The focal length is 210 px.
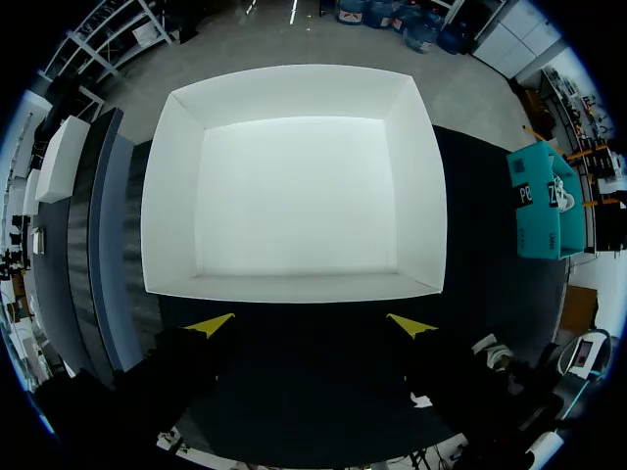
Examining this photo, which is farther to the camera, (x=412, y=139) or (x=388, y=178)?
(x=388, y=178)

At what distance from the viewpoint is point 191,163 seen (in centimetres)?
31.7

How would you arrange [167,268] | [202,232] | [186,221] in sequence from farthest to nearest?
[202,232] > [186,221] > [167,268]

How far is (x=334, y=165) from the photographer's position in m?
0.346

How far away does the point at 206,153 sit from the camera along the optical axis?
0.345 m

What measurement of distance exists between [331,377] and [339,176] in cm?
38.5

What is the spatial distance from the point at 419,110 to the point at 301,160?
21.6 cm

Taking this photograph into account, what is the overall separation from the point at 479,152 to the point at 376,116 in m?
0.291

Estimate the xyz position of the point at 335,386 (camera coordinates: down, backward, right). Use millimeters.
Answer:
(300, -347, 49)

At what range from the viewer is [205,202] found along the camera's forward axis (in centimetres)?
34.5

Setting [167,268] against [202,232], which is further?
[202,232]

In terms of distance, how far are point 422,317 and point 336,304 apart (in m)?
0.183

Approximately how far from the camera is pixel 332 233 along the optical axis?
347 millimetres

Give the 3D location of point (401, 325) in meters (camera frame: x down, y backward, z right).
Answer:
(0.040, -0.085, 0.042)

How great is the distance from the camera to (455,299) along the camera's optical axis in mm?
350

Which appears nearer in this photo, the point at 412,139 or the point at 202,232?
the point at 412,139

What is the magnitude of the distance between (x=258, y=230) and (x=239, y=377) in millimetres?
311

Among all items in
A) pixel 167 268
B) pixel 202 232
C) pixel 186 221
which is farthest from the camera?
pixel 202 232

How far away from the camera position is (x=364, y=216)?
1.138ft

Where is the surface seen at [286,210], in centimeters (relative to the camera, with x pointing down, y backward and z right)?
(-5.1, -34.6, -4.3)

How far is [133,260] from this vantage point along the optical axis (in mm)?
347

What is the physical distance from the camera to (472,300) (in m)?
0.350

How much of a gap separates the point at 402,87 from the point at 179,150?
37.6 centimetres
